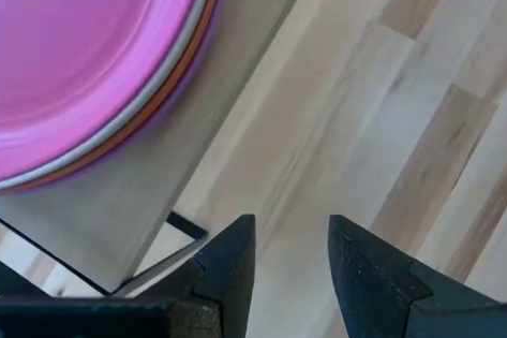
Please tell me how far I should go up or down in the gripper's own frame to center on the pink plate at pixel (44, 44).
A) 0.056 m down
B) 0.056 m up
B
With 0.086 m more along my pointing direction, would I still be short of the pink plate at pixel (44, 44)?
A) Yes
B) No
B
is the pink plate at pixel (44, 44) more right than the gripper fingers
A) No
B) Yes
A
